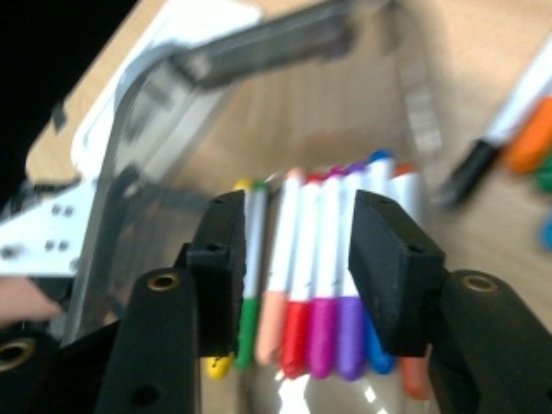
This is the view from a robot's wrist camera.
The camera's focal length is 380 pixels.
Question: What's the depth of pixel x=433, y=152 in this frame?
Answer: 12.5 cm

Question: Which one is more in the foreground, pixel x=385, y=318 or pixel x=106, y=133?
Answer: pixel x=385, y=318

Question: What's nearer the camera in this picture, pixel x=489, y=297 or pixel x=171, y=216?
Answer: pixel x=489, y=297

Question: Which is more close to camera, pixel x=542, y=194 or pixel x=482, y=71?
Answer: pixel x=542, y=194

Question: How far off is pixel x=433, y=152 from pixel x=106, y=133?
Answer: 38.5 cm

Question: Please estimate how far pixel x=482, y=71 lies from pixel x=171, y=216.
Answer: 25.3 cm

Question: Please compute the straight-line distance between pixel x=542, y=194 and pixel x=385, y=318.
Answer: 19.1 cm

